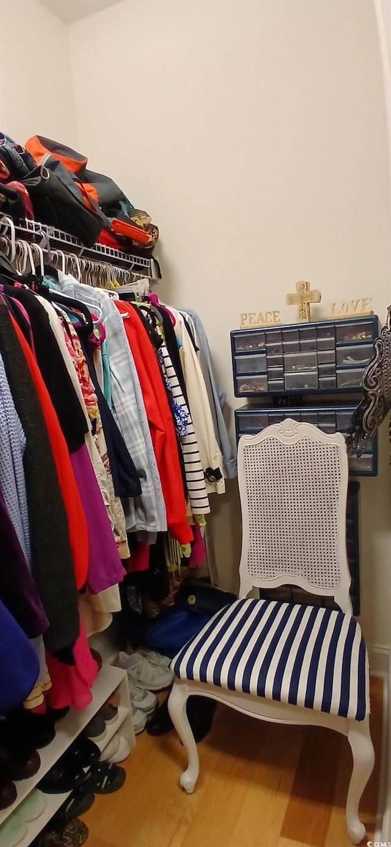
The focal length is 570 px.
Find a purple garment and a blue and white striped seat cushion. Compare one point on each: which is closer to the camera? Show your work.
Purple garment: at (96, 528), depth ≈ 132.8 cm
Blue and white striped seat cushion: at (283, 655), depth ≈ 152.4 cm
Compare the depths: 132.8 < 152.4
Closer: purple garment
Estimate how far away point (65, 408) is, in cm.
126.5
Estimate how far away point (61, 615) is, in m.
1.150
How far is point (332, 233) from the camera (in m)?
1.973
